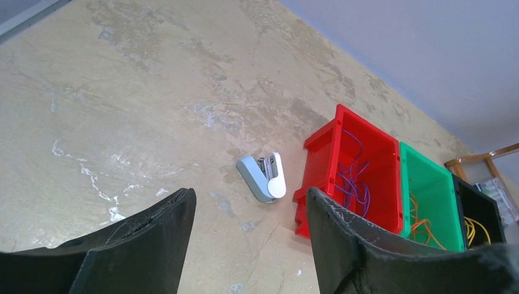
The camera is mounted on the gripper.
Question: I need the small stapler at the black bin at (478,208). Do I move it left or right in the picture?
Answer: right

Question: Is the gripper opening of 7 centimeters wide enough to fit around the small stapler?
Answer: yes

